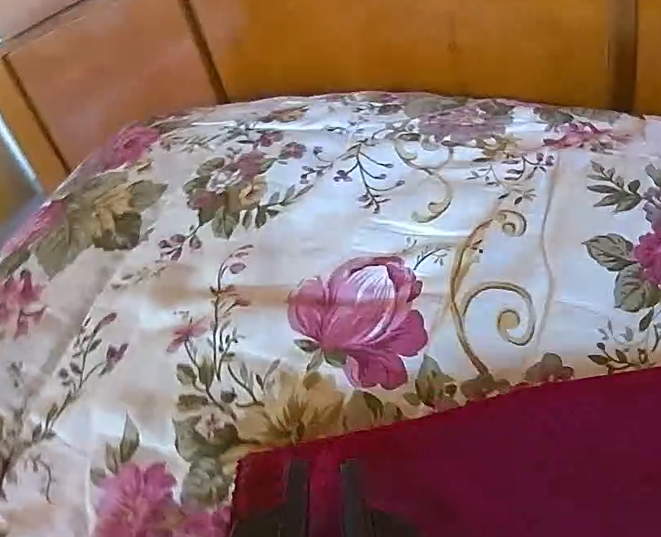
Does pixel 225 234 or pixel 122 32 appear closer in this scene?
pixel 225 234

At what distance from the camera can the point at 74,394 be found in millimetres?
215

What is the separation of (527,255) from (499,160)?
8.2cm

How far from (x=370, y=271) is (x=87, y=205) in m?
0.229

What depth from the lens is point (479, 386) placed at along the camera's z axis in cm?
17.5

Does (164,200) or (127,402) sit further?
(164,200)

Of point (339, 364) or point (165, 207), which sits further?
point (165, 207)

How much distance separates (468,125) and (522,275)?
142 mm

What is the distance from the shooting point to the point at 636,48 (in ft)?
1.131

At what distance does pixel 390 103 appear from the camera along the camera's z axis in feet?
1.180

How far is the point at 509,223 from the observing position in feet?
0.773

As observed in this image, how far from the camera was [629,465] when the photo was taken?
0.121 m

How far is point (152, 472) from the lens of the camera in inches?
6.91

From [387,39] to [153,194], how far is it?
0.900 feet

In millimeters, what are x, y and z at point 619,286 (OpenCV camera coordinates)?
(126, 3, 194)

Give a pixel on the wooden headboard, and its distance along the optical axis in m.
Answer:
(409,20), 0.430 m

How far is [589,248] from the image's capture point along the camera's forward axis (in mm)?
213

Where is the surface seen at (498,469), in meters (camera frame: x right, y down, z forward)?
(0.048, 0.056, 0.129)
